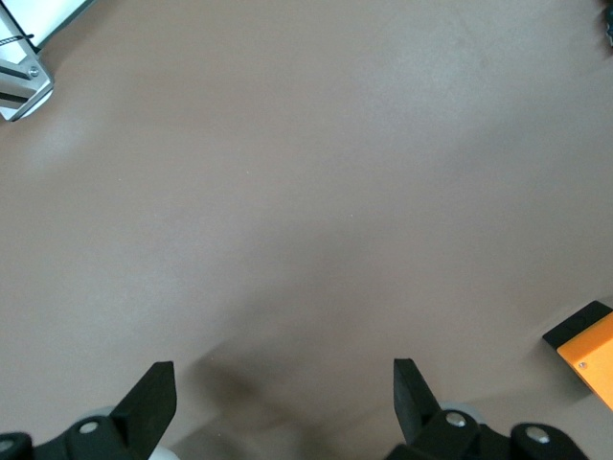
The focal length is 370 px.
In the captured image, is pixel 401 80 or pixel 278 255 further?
pixel 278 255

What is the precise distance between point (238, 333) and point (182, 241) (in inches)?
5.23

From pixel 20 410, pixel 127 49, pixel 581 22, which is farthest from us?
pixel 20 410

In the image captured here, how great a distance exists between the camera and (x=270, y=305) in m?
0.451

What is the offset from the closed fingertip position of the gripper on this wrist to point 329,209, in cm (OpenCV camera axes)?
(3.5, -8.5, 26.0)

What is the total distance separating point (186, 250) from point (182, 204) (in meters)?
0.056

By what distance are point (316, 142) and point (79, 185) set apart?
0.298 metres

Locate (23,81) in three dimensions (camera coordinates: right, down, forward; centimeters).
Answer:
(-33.1, -17.3, 42.6)

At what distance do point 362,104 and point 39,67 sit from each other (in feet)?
1.249

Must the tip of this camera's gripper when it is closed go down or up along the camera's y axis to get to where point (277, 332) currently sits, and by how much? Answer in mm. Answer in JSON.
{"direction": "down", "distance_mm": 64}

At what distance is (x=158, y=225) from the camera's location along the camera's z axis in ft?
1.480

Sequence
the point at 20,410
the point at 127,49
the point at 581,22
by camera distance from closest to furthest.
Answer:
the point at 581,22 → the point at 127,49 → the point at 20,410

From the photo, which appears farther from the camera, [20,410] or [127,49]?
[20,410]

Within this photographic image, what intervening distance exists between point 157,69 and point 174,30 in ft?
0.154

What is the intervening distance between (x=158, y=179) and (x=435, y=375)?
40.5cm

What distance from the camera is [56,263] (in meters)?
0.476

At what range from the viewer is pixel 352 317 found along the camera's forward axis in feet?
1.450

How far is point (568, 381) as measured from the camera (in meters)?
0.424

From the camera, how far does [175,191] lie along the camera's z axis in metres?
0.441

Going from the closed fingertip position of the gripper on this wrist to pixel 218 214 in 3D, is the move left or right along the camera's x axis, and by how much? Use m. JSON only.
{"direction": "left", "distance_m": 0.096}

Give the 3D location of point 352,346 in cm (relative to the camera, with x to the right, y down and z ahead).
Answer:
(5.3, 13.9, 44.8)

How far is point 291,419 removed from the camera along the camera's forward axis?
0.474m

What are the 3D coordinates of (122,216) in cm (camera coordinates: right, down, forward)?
(-23.0, -1.9, 45.5)

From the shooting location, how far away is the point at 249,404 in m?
0.477

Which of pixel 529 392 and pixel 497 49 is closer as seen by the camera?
pixel 497 49

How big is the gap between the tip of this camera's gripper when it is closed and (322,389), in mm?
330

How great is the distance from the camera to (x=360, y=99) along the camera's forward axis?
1.313 ft
